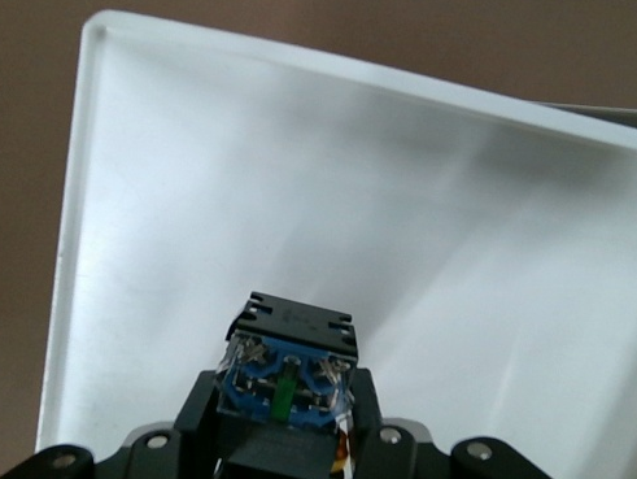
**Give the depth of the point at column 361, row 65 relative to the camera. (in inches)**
6.0

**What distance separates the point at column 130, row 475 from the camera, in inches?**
4.2

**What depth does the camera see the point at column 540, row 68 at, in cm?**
38.9

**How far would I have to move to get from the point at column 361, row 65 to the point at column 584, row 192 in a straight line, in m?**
0.099

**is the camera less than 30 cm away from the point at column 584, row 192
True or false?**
true

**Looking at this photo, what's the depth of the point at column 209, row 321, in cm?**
20.0

